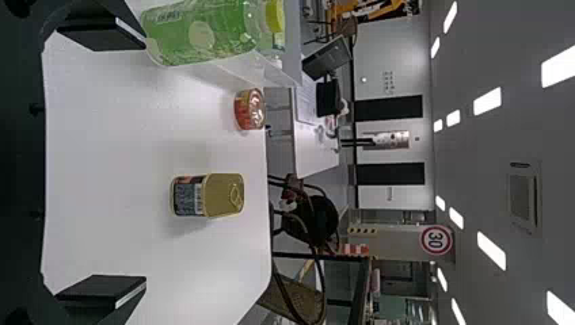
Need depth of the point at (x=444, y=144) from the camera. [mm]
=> Roughly 7193 mm.
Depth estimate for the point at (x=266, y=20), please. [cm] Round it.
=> Roughly 30 cm.
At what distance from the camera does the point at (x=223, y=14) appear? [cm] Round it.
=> Roughly 29 cm.
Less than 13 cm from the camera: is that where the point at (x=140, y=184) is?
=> No.
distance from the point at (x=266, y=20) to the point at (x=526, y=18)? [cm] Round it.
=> Roughly 455 cm.
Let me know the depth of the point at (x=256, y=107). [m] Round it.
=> Roughly 0.54 m.
